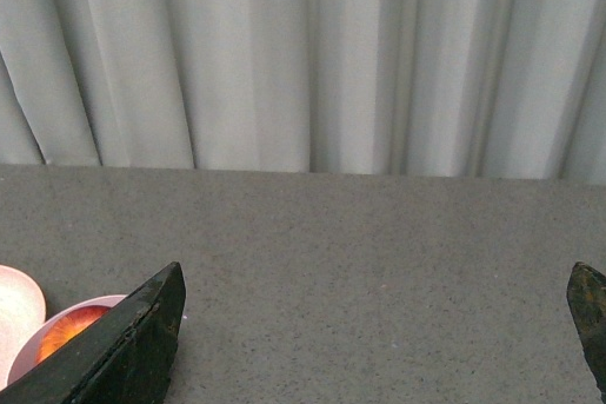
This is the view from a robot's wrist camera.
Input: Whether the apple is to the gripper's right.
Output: no
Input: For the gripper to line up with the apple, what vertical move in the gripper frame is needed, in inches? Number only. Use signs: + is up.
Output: -9.2
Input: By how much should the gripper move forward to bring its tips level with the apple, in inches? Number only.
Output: 7.6
